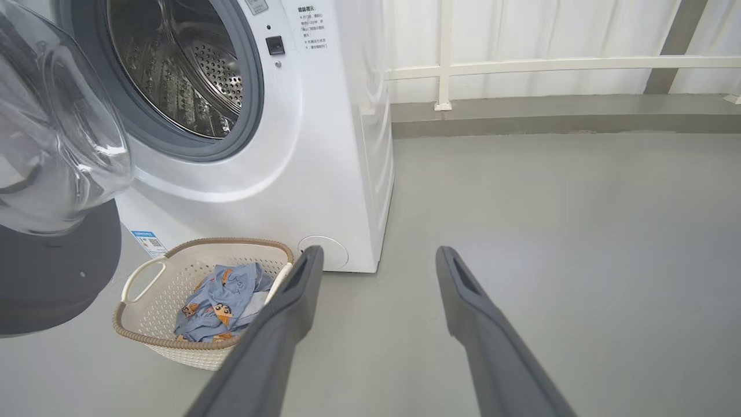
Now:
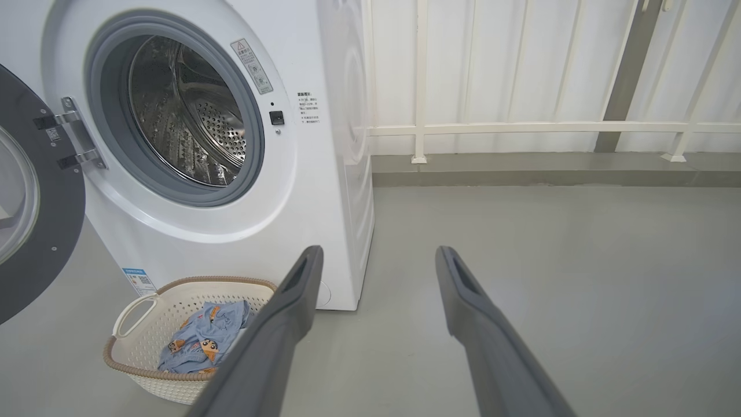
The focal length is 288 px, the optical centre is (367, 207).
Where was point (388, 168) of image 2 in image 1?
[409, 117]
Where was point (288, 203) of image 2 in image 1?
[296, 154]
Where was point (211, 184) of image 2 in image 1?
[212, 136]
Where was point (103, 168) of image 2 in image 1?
[97, 121]
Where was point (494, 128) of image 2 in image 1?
[531, 67]
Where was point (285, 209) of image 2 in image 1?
[293, 162]
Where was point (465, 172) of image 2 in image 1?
[496, 120]
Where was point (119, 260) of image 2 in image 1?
[127, 223]
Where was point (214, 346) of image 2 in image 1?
[227, 311]
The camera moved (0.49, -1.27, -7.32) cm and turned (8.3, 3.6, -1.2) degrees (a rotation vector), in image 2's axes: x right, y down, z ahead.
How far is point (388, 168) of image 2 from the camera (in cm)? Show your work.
Match in image 1: (409, 117)
Lens distortion: small
With the camera's turn undone = (409, 117) rotated by (-8.3, -3.6, 1.2) degrees = (391, 162)
Shift in y = 162 - 168 = -6 px, too small to triangulate
Estimated depth: about 130.1 cm
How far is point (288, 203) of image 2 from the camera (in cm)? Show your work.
Match in image 1: (296, 154)
Lens distortion: small
With the camera's turn undone = (296, 154) rotated by (-8.3, -3.6, 1.2) degrees = (278, 194)
Shift in x = 278 - 288 = -10 px
Pixels from centre = 278 - 367 = -89 px
Depth = (focal length * move right - pixels from centre * move ahead) / shift = (288 * 0.49 - (-89) * (-7.32)) / (-10) = (141.12 - 651.48) / (-10) = -510.36 / (-10) = 51.0 cm
